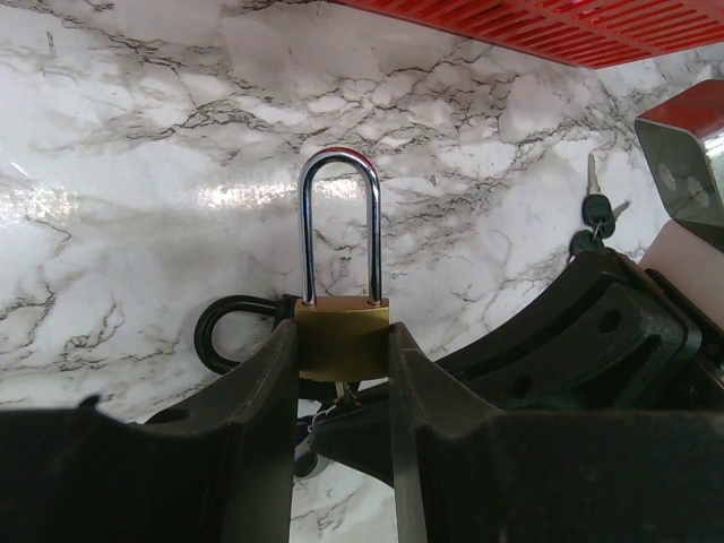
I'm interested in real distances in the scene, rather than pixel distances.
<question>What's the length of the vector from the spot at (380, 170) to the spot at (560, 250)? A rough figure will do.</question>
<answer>0.19 metres</answer>
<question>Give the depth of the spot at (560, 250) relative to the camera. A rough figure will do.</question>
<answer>0.37 metres</answer>
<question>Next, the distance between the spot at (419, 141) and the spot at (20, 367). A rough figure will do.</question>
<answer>0.24 metres</answer>
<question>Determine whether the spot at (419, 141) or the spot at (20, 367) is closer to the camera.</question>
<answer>the spot at (20, 367)</answer>
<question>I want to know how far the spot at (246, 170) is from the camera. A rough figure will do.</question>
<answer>0.23 metres</answer>
